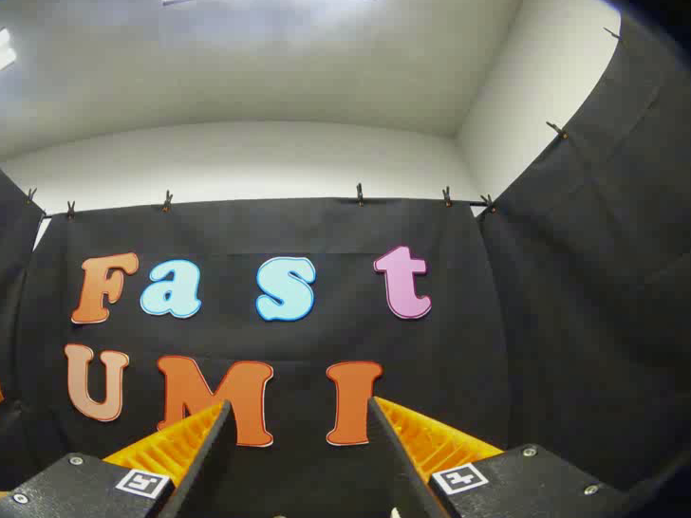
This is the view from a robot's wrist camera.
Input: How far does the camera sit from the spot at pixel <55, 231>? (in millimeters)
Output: 782
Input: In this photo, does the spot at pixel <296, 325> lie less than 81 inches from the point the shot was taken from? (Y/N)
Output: Y
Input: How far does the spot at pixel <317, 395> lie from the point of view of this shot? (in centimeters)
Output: 76.9
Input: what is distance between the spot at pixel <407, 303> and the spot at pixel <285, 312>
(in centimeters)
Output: 37.4
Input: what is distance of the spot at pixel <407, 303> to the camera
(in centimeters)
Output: 94.6
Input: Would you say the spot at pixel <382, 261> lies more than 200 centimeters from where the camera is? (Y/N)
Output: N
